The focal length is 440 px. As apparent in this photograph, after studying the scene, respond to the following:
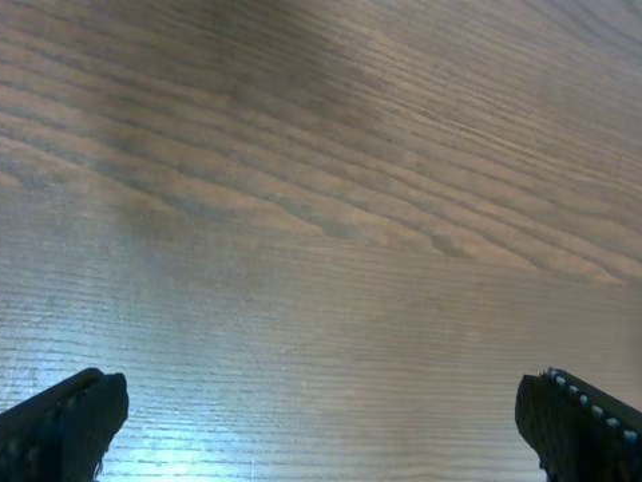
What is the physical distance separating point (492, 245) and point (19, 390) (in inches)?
11.95

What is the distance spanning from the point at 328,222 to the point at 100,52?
0.153 metres

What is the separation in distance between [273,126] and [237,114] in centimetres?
2.2

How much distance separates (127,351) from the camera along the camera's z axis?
23.1 cm

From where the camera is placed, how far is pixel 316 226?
268 mm

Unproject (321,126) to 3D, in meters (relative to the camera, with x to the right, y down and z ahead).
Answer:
(0.000, -0.070, 0.267)

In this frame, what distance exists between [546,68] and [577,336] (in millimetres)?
217

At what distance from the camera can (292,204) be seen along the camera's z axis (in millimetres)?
262

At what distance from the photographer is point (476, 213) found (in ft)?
1.026

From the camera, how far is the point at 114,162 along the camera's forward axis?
226 mm

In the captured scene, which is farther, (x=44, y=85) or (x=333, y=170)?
(x=333, y=170)

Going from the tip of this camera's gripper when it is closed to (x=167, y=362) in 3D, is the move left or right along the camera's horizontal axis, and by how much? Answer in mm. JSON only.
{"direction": "left", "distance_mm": 84}

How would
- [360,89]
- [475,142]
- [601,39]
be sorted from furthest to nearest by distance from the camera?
[601,39] → [475,142] → [360,89]

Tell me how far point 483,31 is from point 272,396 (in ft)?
0.950

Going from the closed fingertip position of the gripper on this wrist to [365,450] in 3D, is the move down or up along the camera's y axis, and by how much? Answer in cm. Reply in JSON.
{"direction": "down", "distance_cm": 10.4}

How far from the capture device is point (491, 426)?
0.324m

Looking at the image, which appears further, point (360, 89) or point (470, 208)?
point (470, 208)

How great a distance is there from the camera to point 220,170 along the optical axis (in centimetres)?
24.6

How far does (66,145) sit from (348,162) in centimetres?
15.6

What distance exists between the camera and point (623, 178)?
14.59 inches

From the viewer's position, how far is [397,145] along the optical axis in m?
0.287

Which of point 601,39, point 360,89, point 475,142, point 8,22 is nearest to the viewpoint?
point 8,22

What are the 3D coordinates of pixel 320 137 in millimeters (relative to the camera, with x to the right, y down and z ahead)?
(0, -64, 267)

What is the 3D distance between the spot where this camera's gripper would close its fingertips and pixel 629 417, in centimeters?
5.7

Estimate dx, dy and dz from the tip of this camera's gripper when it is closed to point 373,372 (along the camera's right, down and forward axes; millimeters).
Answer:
(35, 53, 191)

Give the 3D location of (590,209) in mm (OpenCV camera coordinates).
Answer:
(224, -26, 356)
